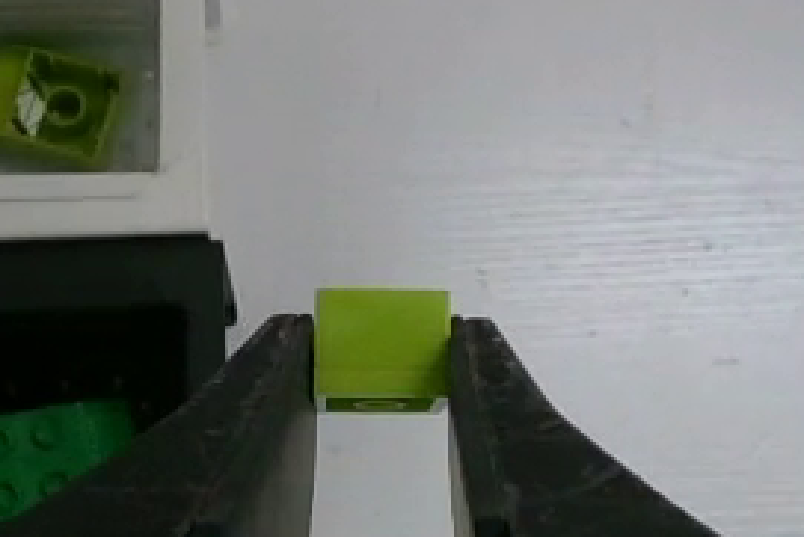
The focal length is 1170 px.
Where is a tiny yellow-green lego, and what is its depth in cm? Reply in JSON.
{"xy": [378, 336], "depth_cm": 14.6}
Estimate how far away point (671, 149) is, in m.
0.454
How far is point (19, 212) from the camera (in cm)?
28.7
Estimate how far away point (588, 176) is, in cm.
44.7
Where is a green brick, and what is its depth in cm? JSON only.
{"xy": [37, 449], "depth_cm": 35.5}
